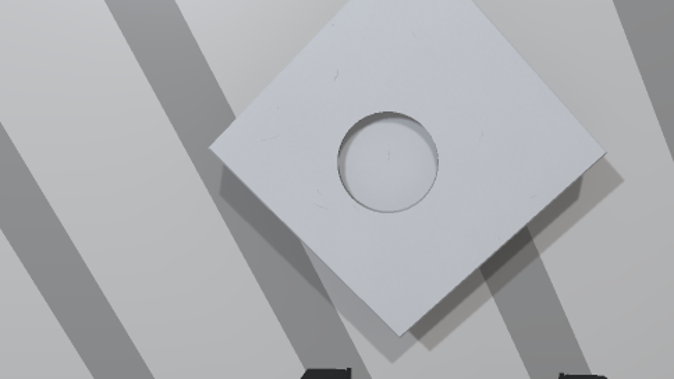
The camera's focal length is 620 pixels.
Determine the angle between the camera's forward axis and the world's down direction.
about 10°
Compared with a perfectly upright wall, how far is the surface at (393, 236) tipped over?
about 90°
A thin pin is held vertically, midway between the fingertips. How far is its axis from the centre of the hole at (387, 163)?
about 4 centimetres
